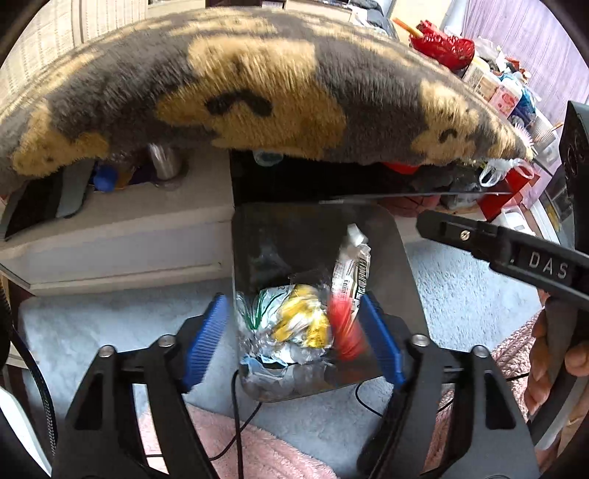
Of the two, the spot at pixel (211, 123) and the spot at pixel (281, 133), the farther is the spot at pixel (281, 133).
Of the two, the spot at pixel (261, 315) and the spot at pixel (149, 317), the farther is the spot at pixel (149, 317).
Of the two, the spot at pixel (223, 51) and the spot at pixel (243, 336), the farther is the spot at pixel (243, 336).
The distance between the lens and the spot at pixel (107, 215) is 0.20 m.
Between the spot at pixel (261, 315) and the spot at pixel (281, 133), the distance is 0.14 m.
